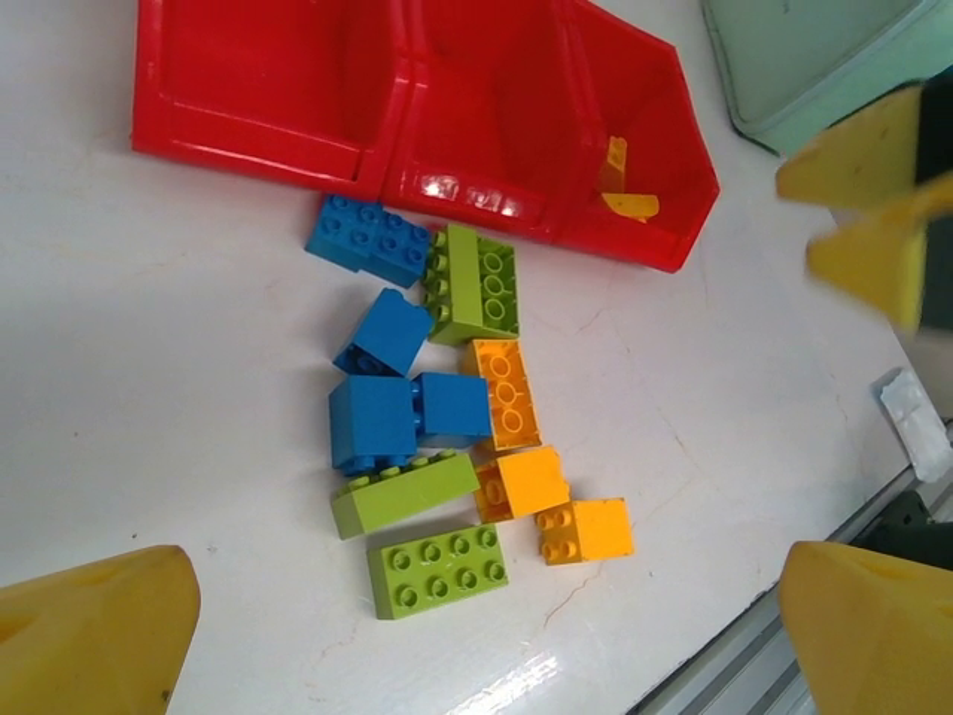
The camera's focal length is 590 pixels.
If objects are stored in an array ordered by image column, with index 0 at the left, which gets the last index: the small yellow block located at (x=577, y=529) or the lime brick located at (x=422, y=574)? the small yellow block
Would the claim 'the lime brick located at (x=422, y=574) sits to the left of the small yellow block located at (x=577, y=529) from the camera's view' be a mistake? no
